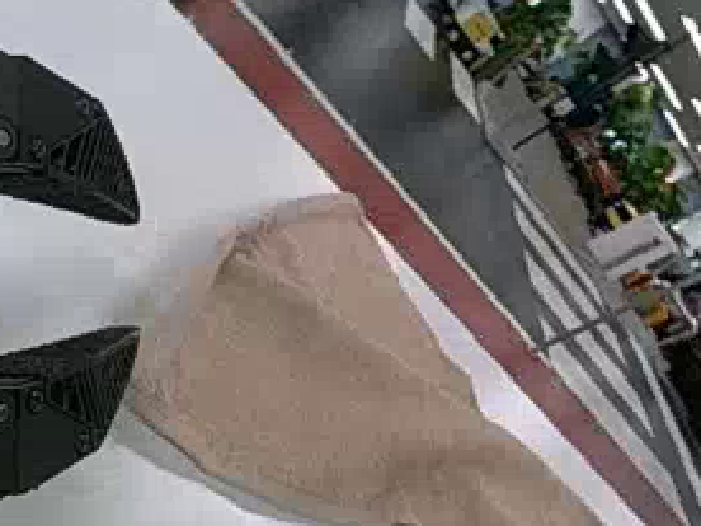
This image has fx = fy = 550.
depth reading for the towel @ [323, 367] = 0.33 meters
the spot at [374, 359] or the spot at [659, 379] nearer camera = the spot at [374, 359]
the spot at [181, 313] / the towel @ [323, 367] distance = 0.09 meters
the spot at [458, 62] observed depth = 8.04 meters
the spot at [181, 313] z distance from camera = 0.28 meters
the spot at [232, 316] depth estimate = 0.30 meters
